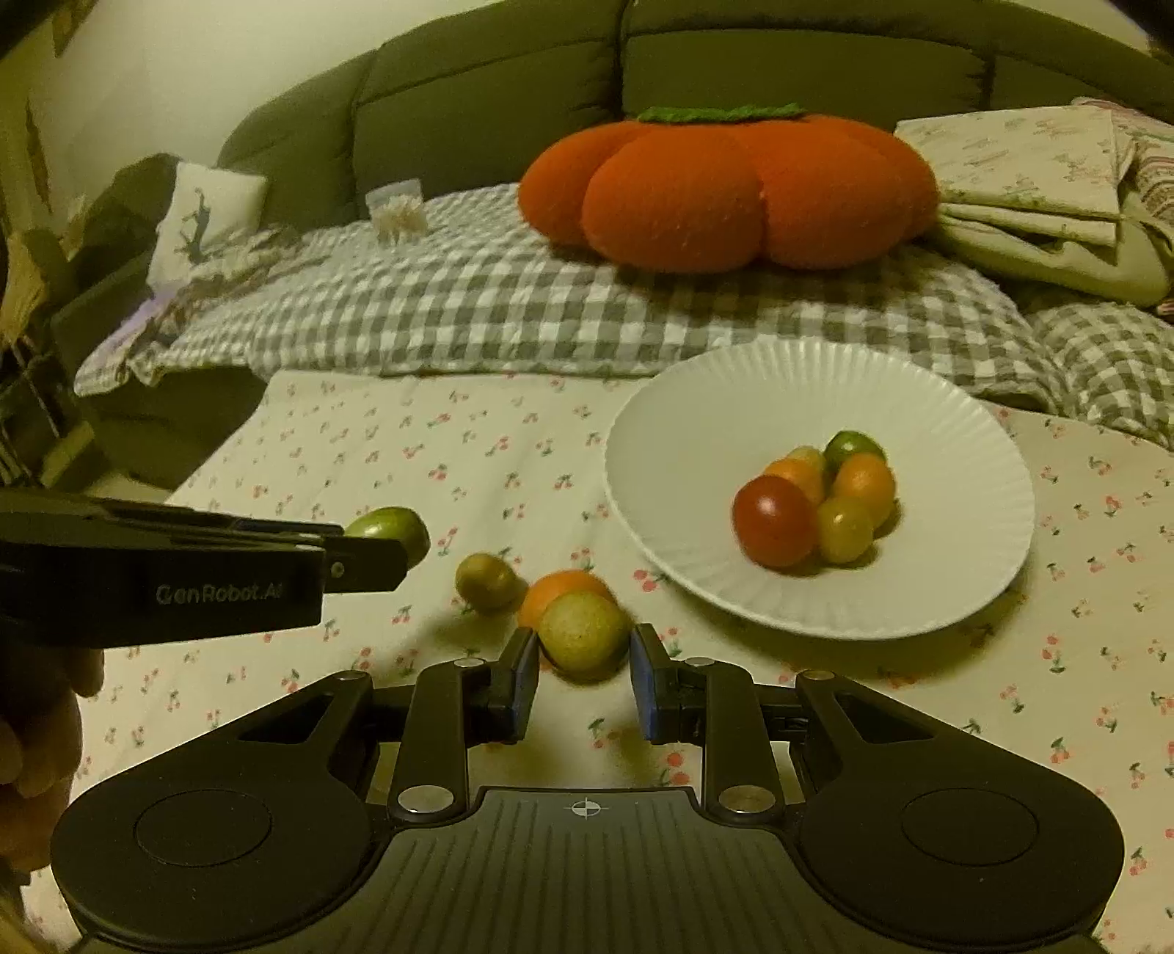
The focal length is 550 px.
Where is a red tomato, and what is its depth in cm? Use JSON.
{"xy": [776, 528], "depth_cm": 20.4}
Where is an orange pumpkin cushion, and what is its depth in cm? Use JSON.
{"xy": [813, 190], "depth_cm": 28.7}
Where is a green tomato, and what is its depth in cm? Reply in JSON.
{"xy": [845, 525], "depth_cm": 20.8}
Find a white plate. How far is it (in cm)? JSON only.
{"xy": [719, 415], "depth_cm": 29.5}
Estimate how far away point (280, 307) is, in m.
0.51
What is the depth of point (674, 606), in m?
0.23
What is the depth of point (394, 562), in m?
0.16
